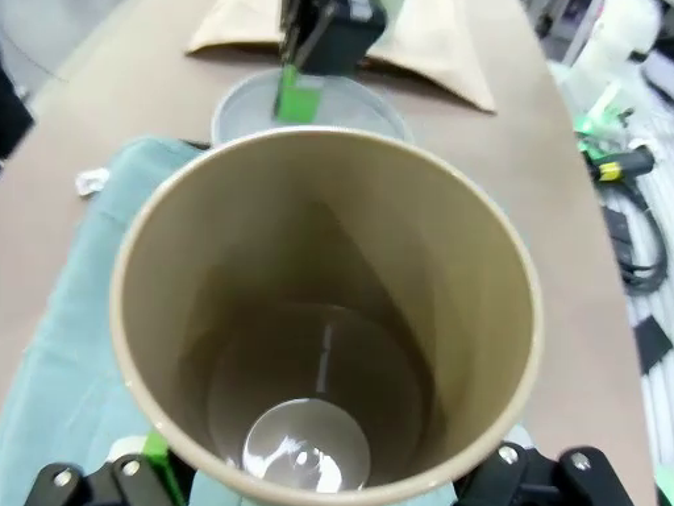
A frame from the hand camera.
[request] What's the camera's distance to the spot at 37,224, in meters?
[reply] 0.345 m
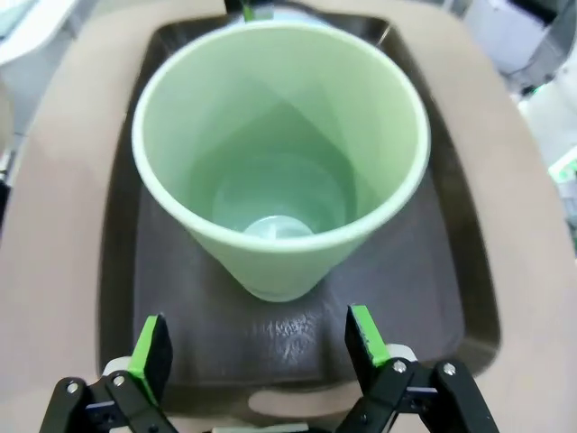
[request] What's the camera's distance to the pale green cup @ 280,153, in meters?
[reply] 0.176 m
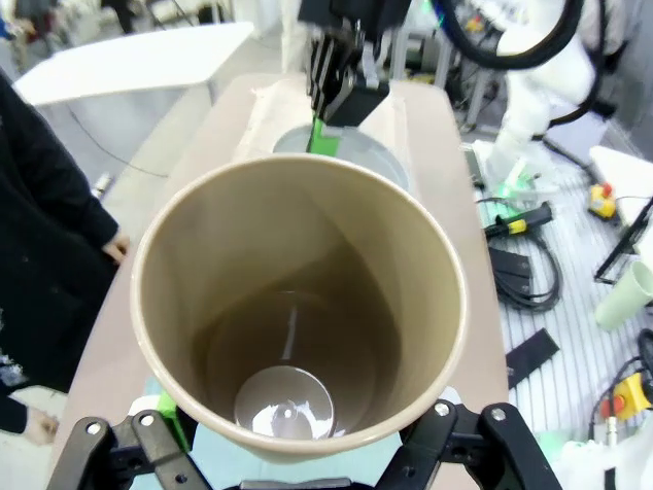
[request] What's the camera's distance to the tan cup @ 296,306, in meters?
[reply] 0.175 m
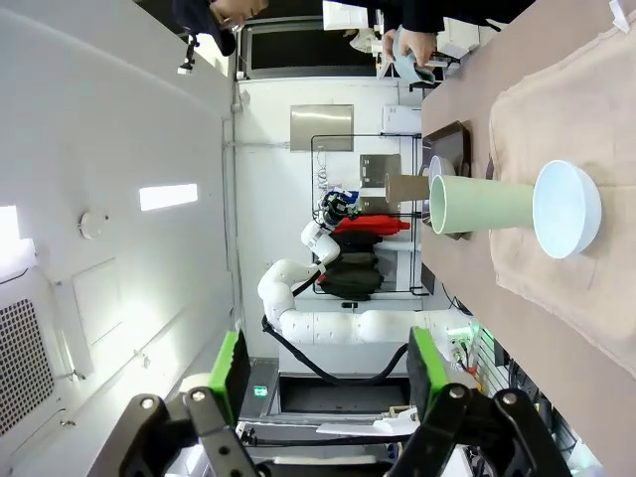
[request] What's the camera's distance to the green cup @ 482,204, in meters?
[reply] 0.462 m
